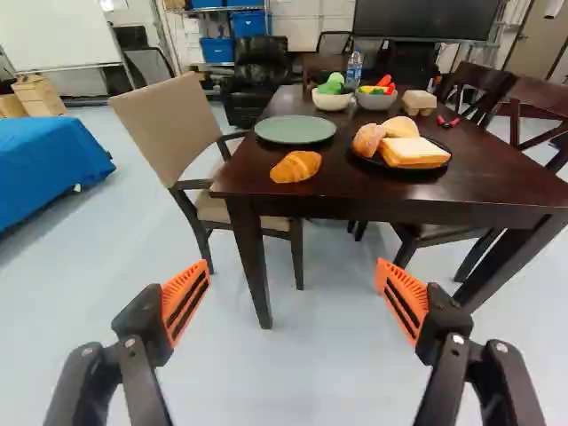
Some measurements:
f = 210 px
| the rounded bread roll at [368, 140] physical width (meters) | 0.06 |
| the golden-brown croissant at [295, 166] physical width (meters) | 0.07 |
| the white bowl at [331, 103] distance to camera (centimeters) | 83 |
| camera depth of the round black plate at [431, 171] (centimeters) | 49 |
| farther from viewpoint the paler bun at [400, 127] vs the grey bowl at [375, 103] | grey bowl |
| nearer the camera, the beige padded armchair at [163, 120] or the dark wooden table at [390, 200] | dark wooden table |
